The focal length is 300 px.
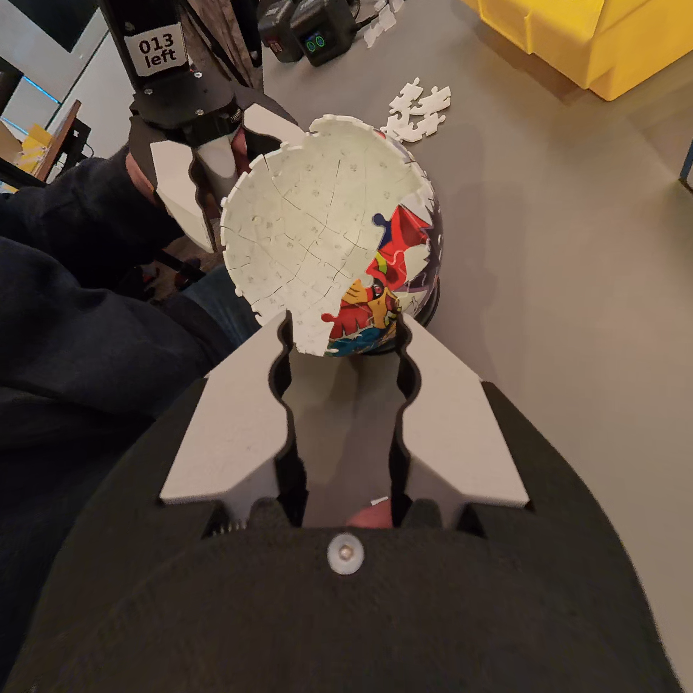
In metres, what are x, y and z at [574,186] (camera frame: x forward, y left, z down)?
(0.189, -0.141, -0.100)

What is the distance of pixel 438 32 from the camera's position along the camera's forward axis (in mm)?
316

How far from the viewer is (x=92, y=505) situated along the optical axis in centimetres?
6.0

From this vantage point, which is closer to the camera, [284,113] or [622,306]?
[622,306]

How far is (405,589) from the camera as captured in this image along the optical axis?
0.151ft

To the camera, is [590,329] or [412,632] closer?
[412,632]

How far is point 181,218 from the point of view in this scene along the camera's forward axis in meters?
0.198

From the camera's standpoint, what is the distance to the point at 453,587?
0.046 metres

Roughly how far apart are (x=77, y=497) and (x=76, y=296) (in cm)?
16.0

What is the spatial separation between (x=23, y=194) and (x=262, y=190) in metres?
0.333

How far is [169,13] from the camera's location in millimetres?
198

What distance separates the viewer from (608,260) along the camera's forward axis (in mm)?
166

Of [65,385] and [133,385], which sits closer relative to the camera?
[65,385]

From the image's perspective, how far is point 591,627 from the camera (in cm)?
4.3

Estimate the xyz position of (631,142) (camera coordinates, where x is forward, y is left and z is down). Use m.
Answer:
(0.180, -0.168, -0.121)

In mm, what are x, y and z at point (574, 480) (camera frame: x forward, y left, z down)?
(66, -49, 29)

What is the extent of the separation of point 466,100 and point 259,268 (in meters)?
0.242

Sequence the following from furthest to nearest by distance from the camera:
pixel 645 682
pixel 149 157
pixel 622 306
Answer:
pixel 149 157, pixel 622 306, pixel 645 682

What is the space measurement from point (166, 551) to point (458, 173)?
282mm

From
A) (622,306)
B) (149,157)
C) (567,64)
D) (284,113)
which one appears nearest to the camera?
(622,306)

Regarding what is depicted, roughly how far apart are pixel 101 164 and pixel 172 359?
8.49 inches

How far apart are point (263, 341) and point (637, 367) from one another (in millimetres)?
173

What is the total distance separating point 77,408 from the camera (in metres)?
0.204
